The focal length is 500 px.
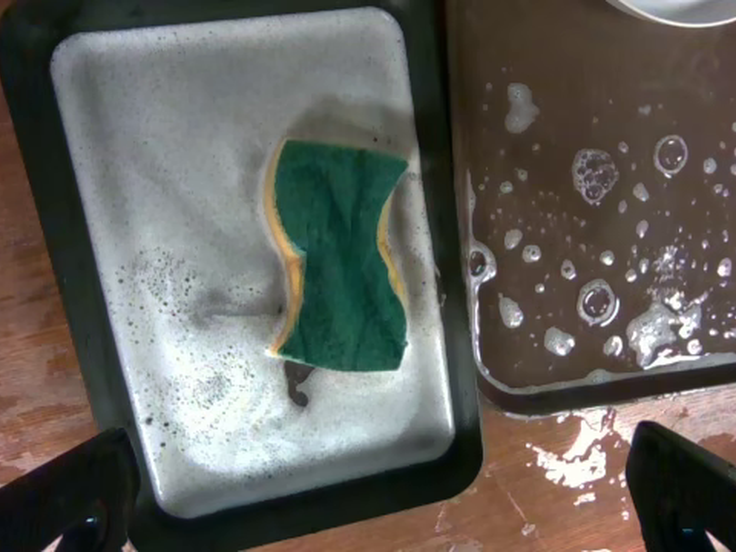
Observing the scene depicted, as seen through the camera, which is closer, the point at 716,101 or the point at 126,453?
the point at 126,453

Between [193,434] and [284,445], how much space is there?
1.97 inches

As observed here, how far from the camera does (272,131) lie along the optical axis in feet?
0.862

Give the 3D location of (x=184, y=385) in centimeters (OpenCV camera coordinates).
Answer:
(-9.9, 6.0, 27.4)

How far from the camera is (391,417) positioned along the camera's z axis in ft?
0.964

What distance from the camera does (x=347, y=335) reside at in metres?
0.272

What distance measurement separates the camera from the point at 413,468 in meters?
0.295

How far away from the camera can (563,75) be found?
284 millimetres

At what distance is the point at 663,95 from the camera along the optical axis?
295mm

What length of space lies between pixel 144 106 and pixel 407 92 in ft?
0.441

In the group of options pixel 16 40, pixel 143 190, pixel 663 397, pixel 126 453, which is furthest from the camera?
pixel 663 397

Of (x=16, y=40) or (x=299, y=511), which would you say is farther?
(x=299, y=511)

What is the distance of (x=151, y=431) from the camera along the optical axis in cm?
27.5

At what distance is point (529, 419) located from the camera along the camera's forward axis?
0.316 metres

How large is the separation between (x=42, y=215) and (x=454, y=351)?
21.7cm

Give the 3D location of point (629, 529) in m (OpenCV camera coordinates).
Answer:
(0.185, 0.180, 0.342)

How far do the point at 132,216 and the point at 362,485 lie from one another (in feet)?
0.638

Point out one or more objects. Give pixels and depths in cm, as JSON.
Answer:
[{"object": "sponge", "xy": [339, 252], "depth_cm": 26.7}]
